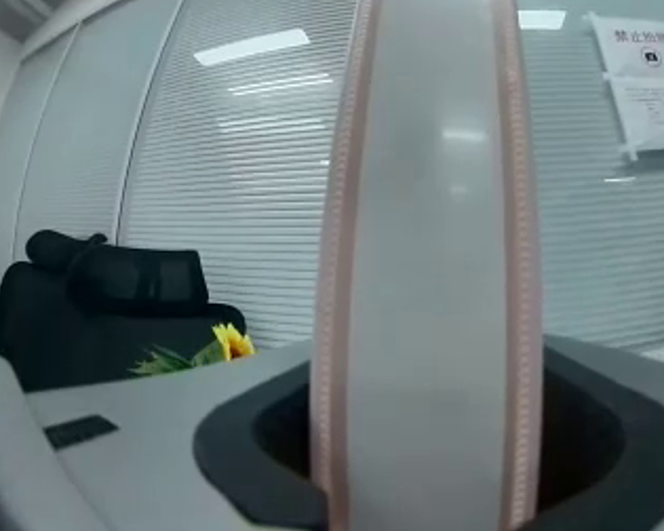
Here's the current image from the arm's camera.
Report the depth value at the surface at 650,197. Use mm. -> ~504 millimeters
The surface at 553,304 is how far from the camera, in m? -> ~0.608 meters
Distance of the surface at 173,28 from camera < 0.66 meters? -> no
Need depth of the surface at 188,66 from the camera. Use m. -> ~1.065 meters
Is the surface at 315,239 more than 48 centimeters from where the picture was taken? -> yes
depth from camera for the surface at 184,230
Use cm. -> ~99.3 centimeters
